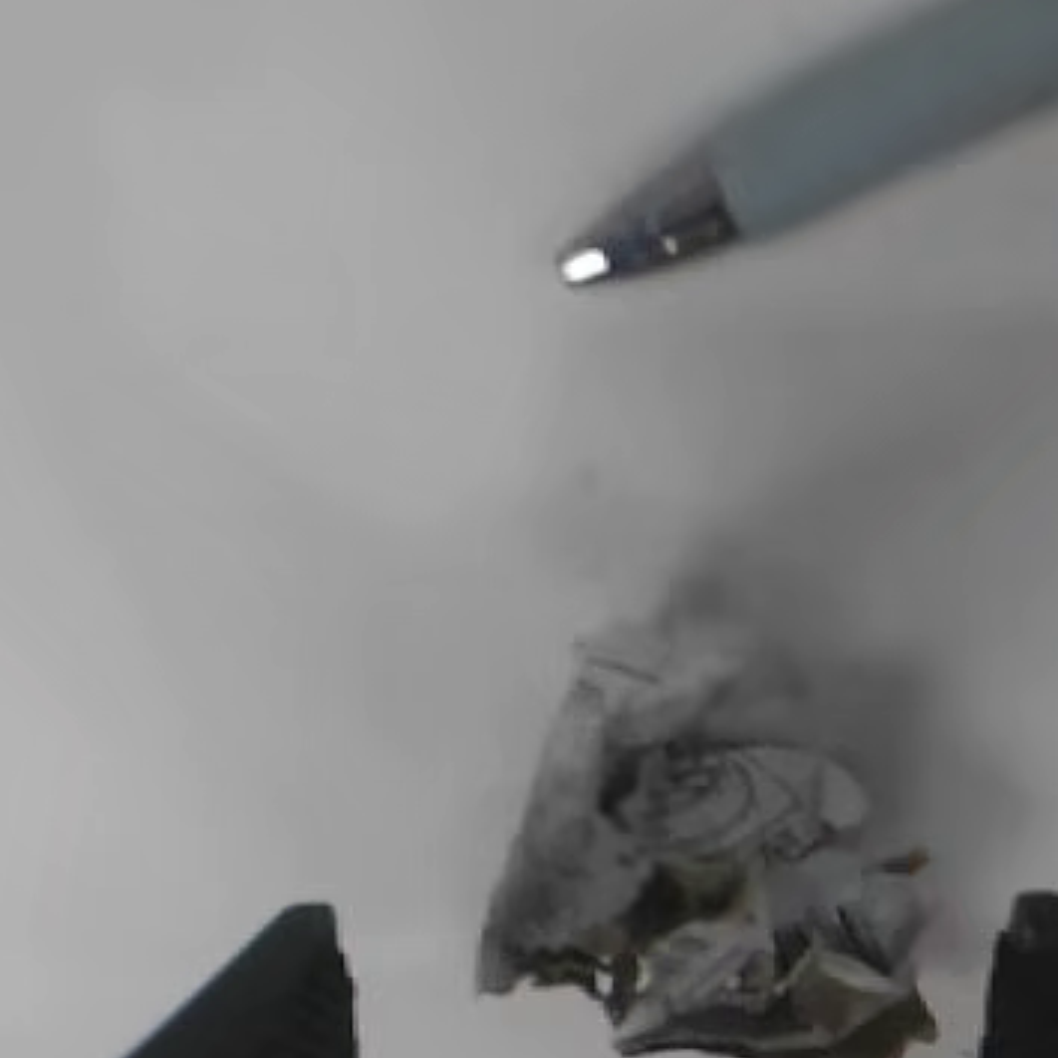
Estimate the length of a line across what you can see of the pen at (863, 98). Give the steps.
Actual span ≈ 1.1 cm
Endpoints: (843, 54), (899, 172)
Span in the image = √((899 − 843)² + (172 − 54)²) = 131 px
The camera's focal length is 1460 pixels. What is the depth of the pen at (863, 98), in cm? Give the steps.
Distance from the camera = focal length × actual span / span in the image = 1460 × 1.1 / 131 = 12.3 cm
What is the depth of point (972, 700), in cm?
15.3
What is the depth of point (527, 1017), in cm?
17.5
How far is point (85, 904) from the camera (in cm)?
17.2
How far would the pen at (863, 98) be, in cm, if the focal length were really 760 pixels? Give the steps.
Distance from the camera = focal length × actual span / span in the image = 760 × 1.1 / 131 = 6.4 cm
